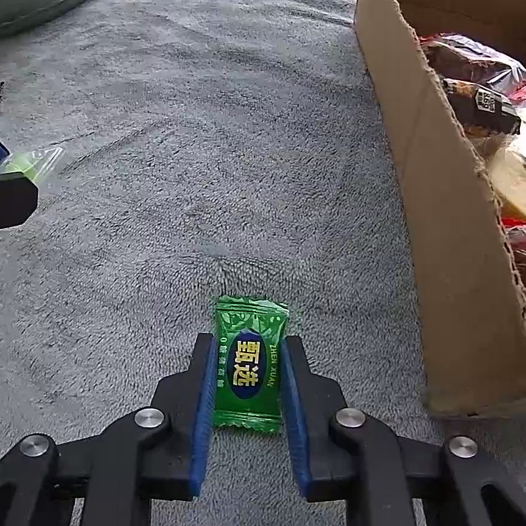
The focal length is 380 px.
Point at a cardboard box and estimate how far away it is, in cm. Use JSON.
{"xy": [483, 362], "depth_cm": 8.2}
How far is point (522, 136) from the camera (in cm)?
11.1
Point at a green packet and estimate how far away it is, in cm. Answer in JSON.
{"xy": [249, 329], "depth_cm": 12.2}
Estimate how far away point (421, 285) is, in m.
0.13
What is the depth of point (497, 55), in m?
0.15
